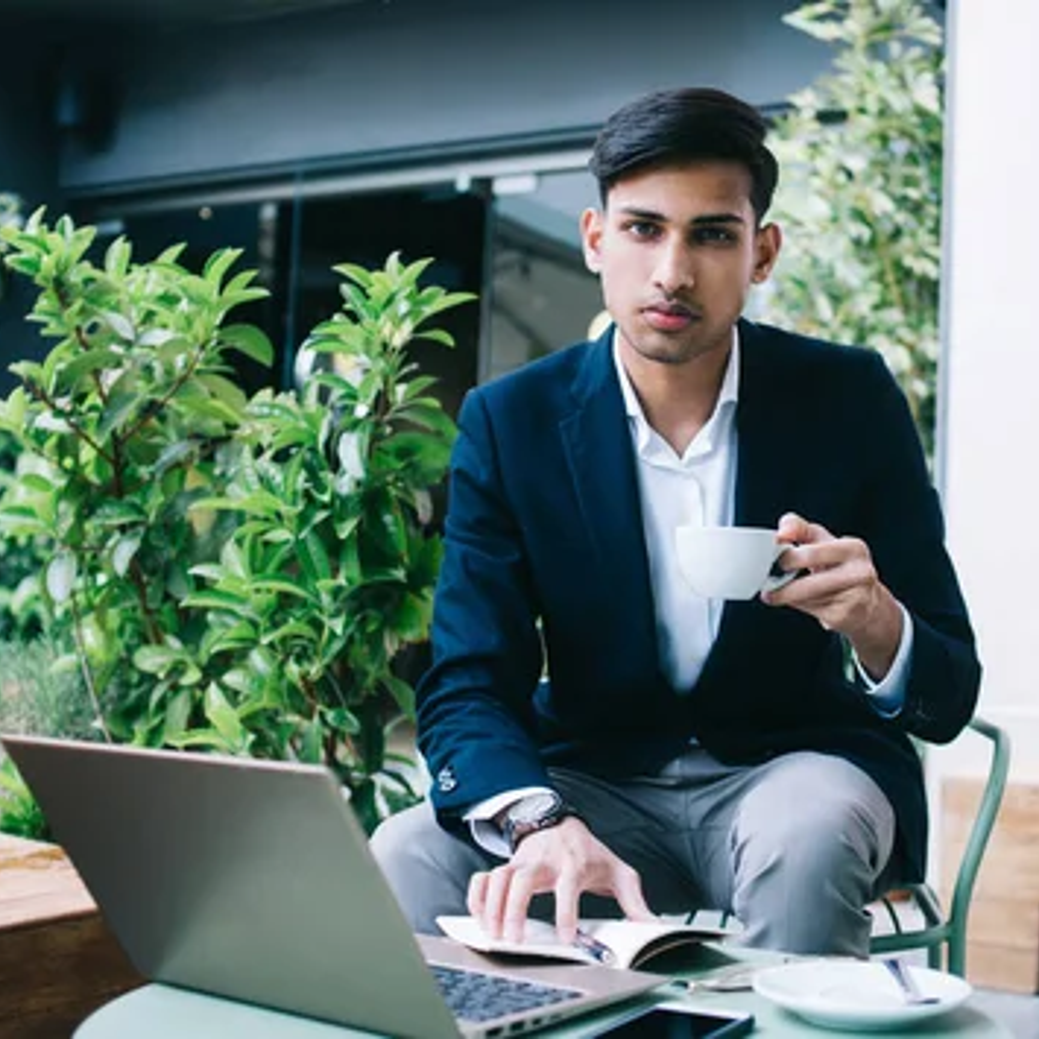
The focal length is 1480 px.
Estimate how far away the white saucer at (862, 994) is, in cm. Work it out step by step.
Opposite edges: (753, 989), (972, 989)
Real size ≈ 14.6 cm
Size in pixels = 972 − 753 = 219 px
Distance from the camera = focal length × real size / size in pixels = 1480 × 14.6 / 219 = 98.7 cm
